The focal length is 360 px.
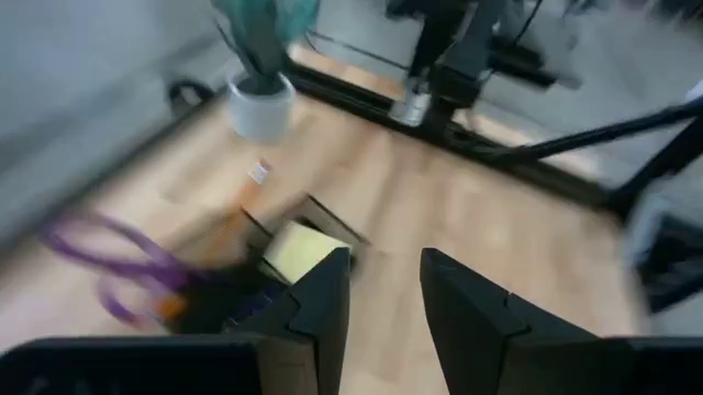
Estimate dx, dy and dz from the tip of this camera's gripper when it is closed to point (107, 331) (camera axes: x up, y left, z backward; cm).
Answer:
(-10.9, 25.2, -23.4)

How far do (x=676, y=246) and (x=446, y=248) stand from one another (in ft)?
1.567

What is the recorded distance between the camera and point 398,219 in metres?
0.514

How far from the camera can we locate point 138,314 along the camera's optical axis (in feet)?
1.181

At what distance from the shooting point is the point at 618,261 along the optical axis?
0.534m

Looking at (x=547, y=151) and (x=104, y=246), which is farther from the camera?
(x=547, y=151)

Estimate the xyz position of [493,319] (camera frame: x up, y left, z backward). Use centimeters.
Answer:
(-2.1, -2.5, -6.3)

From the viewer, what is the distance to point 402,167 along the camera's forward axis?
59.6 cm

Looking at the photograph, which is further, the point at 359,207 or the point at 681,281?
the point at 681,281

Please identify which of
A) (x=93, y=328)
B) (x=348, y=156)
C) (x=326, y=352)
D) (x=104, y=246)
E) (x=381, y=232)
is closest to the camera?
(x=326, y=352)

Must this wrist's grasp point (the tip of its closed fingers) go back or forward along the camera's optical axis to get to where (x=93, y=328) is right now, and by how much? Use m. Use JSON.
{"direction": "forward", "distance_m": 0.234}

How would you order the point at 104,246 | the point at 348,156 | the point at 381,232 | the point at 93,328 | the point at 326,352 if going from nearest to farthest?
the point at 326,352 < the point at 93,328 < the point at 104,246 < the point at 381,232 < the point at 348,156

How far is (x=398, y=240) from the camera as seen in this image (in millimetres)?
488

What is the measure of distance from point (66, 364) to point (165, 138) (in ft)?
1.897

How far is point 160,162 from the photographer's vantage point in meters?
0.504

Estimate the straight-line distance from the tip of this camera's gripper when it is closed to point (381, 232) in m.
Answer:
0.386

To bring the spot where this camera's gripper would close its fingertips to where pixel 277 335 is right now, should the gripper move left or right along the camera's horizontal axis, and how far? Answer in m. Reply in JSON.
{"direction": "left", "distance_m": 0.022}

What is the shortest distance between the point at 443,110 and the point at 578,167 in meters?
0.285

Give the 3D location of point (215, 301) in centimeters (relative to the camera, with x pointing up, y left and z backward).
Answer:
(-10.4, 14.4, -36.9)

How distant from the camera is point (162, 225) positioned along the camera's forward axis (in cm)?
43.6

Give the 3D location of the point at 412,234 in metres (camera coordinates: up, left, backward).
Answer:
(-0.046, -0.081, -0.500)

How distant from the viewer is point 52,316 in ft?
1.127

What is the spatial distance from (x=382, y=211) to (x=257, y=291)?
0.216 metres

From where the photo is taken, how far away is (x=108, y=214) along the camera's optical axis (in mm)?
431

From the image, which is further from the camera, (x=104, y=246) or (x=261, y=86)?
(x=261, y=86)

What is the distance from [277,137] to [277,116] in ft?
0.137

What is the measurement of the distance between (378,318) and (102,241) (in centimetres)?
32.8
